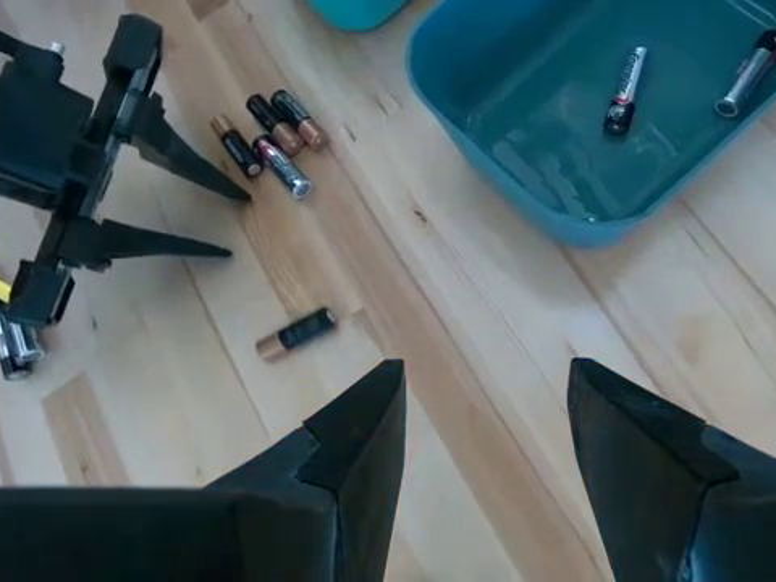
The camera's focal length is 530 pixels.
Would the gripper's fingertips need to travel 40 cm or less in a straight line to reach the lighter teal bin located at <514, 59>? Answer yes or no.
yes

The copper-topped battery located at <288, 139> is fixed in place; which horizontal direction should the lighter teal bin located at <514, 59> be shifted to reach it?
left

